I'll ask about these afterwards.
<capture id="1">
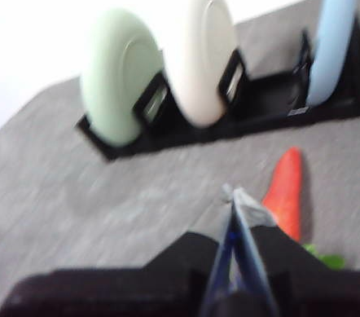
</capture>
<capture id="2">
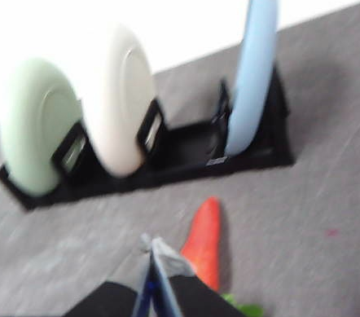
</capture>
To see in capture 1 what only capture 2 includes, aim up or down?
up
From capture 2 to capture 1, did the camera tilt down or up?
down
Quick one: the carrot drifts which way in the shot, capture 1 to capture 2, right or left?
left
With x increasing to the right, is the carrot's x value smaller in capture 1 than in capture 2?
no
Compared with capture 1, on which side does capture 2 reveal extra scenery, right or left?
right
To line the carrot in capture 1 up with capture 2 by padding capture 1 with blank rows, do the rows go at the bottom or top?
top
